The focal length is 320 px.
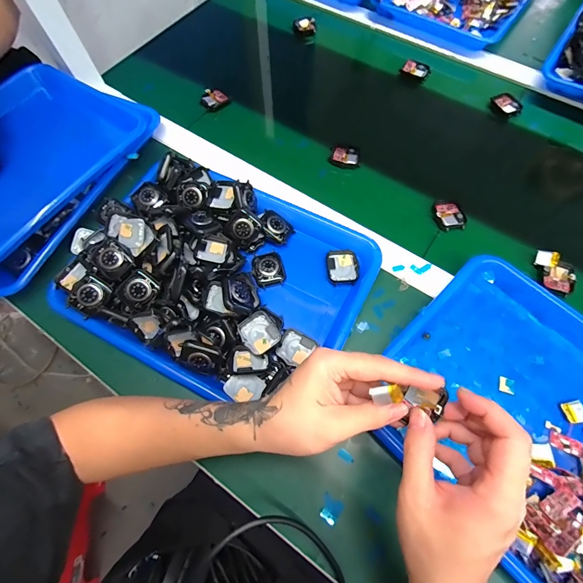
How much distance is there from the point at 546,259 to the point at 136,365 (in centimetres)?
59.9

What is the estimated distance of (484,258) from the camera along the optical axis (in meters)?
0.376

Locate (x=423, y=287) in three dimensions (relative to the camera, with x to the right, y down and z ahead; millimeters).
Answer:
(161, -5, 392)

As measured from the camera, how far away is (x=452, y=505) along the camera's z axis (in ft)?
0.685

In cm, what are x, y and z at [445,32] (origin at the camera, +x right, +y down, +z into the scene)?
(27.6, -46.6, 57.7)

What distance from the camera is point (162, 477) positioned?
3.177 ft

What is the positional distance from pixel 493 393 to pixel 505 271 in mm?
141

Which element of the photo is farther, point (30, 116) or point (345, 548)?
point (30, 116)

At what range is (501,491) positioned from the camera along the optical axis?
0.195m

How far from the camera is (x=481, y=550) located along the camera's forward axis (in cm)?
19.4

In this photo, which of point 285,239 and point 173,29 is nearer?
point 285,239

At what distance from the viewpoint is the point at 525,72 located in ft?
1.716

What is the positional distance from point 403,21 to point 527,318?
576mm

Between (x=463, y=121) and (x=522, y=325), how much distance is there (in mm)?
353

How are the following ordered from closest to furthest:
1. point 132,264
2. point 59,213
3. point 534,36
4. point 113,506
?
point 132,264
point 59,213
point 534,36
point 113,506

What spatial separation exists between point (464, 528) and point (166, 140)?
1.919 feet

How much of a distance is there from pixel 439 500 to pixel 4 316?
1446 mm

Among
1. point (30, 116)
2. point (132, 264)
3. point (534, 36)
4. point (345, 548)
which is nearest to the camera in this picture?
point (345, 548)

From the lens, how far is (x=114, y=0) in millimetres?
1026

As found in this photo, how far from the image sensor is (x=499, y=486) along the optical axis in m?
0.196

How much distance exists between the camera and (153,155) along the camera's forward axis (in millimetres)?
514

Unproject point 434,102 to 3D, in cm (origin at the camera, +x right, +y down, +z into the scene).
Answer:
(23.6, -31.2, 53.1)

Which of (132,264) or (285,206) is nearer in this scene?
(132,264)
